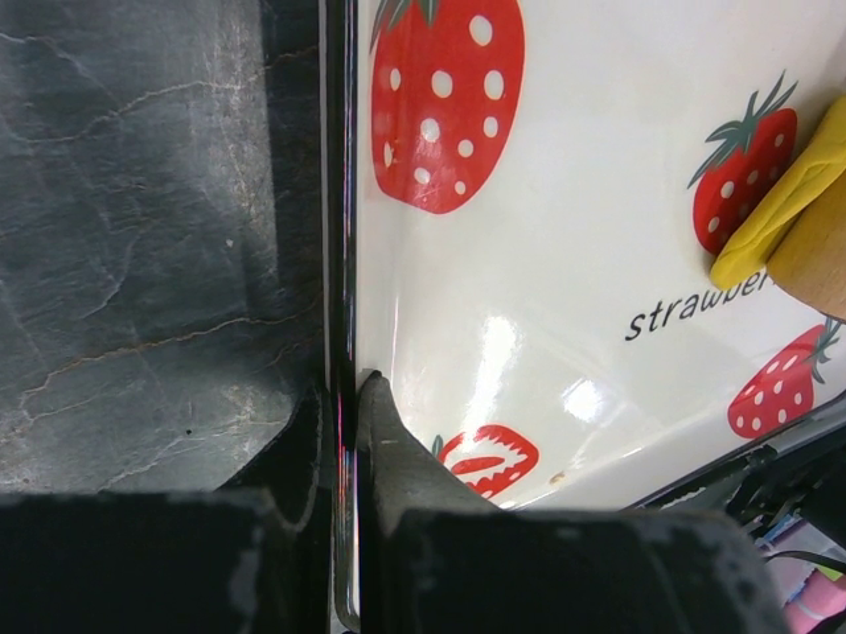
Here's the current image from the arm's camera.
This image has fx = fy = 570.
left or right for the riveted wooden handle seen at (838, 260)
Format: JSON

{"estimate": "right"}

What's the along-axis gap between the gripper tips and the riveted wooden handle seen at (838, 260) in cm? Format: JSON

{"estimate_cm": 5.1}

